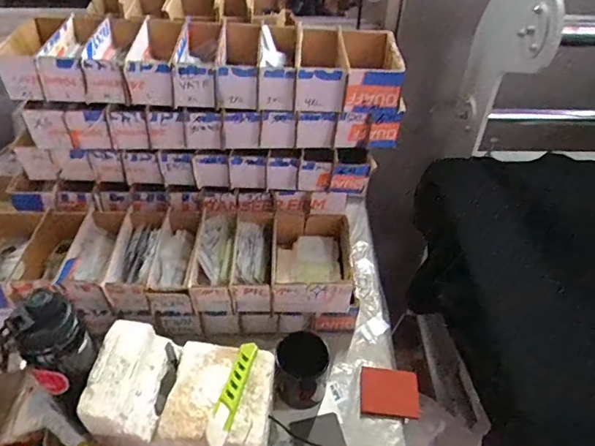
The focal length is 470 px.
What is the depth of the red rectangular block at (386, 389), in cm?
75.4
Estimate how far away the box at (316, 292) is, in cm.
79.3
